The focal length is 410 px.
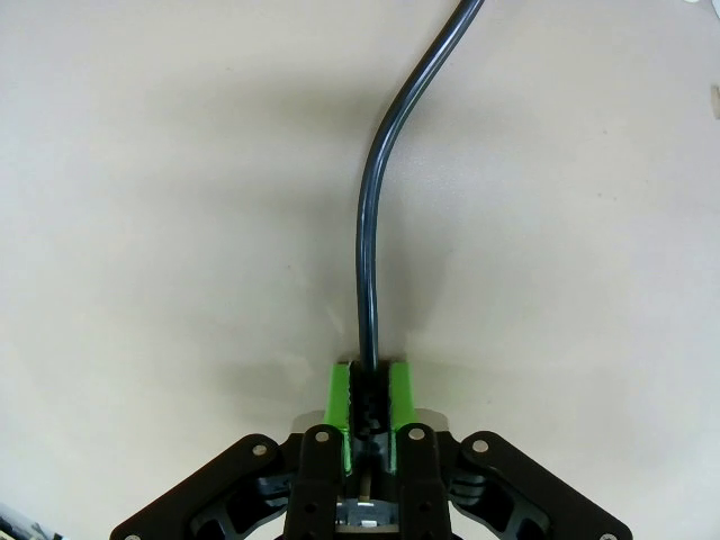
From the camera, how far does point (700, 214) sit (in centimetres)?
13.3

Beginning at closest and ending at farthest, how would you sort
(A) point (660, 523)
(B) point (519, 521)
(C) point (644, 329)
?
(B) point (519, 521) < (C) point (644, 329) < (A) point (660, 523)

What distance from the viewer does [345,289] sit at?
0.481 ft

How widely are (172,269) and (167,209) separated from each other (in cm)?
2.3

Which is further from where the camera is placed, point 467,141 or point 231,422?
point 231,422

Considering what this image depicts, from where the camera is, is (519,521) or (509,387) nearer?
(519,521)

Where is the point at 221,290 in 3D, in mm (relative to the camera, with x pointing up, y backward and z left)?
(-5, -148, 52)

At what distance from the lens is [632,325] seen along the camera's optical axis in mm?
150

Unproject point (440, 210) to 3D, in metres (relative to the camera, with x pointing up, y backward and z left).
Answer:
(0.023, -0.137, -0.027)

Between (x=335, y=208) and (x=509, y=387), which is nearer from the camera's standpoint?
(x=335, y=208)

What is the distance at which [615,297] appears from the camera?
0.478 feet

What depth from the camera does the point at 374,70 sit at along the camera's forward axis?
0.123m

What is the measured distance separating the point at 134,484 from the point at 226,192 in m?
0.174

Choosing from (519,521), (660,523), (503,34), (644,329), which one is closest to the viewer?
(519,521)

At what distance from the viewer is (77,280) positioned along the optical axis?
148 millimetres

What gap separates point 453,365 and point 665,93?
0.143 m

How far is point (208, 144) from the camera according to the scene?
0.430ft

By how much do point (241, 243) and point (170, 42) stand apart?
0.081m

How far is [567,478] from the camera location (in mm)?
177

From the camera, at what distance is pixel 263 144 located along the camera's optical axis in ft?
0.430

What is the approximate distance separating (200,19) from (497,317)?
0.156 meters

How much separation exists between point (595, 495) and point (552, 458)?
55mm

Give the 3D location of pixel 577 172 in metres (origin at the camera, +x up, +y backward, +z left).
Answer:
(0.039, -0.131, -0.079)
